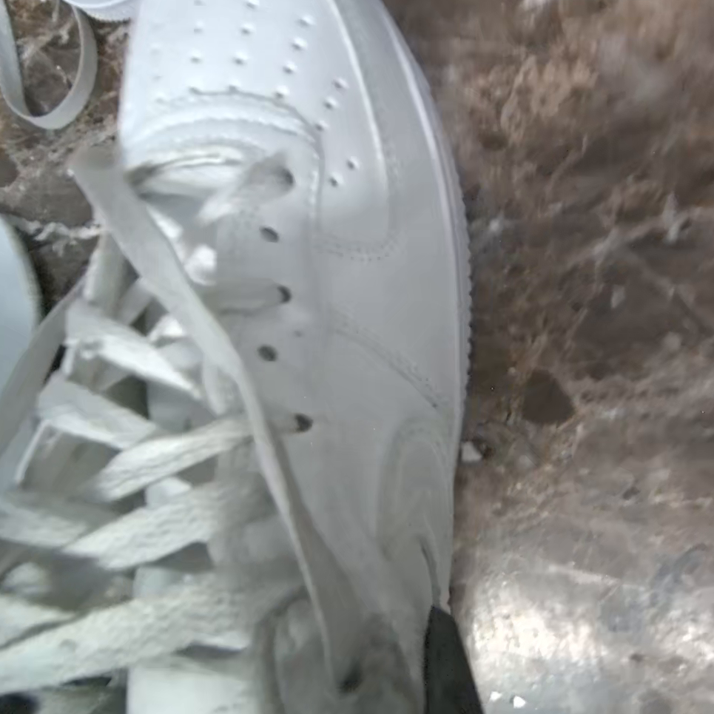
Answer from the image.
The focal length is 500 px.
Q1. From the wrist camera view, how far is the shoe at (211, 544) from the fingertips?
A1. About 4.3 centimetres.

